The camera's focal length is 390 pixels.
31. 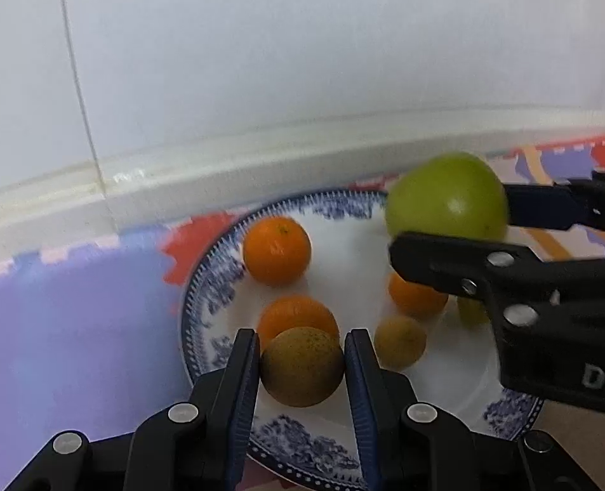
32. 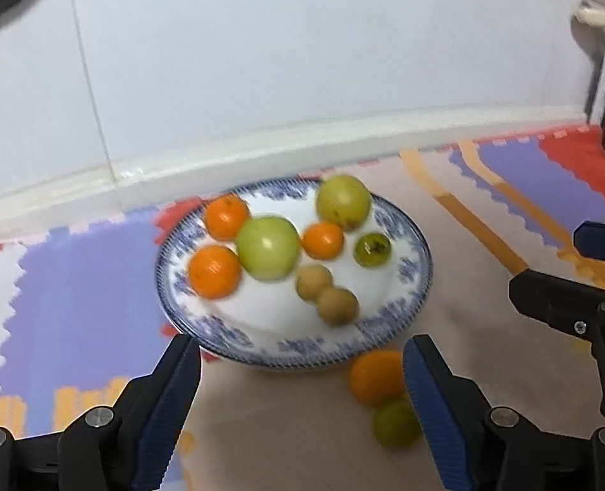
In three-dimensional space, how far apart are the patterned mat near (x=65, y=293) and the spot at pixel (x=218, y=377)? 16.7 centimeters.
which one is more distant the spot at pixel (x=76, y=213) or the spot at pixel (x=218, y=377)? The spot at pixel (x=76, y=213).
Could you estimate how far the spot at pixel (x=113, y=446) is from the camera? 6.7 centimeters.
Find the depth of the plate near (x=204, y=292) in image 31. 21.7 centimeters.
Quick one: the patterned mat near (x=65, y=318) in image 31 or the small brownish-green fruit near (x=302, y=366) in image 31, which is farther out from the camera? The patterned mat.
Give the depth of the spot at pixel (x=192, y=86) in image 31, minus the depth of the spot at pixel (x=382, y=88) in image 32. -16.8 centimeters.
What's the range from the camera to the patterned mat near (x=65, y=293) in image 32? 29.2 centimeters.
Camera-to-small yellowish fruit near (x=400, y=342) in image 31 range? 18.7 centimeters.
